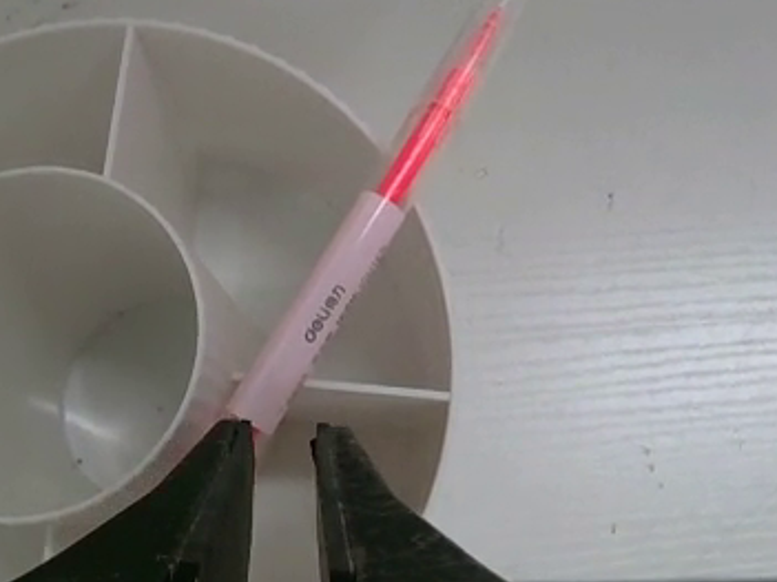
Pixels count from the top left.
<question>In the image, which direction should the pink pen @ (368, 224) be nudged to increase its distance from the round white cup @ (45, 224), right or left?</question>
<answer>right</answer>
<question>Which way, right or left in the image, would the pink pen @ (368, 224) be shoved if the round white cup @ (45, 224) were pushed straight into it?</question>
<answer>right</answer>
